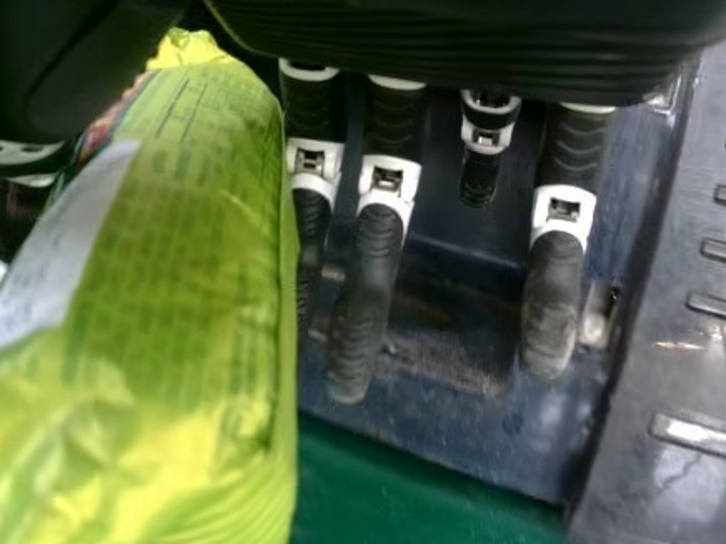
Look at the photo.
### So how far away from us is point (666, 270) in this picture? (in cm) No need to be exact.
roughly 18 centimeters

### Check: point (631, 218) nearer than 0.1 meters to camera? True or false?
false

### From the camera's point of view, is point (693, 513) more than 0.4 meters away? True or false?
false

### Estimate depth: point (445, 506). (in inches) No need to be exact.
roughly 9 inches

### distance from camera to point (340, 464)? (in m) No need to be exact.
roughly 0.25 meters

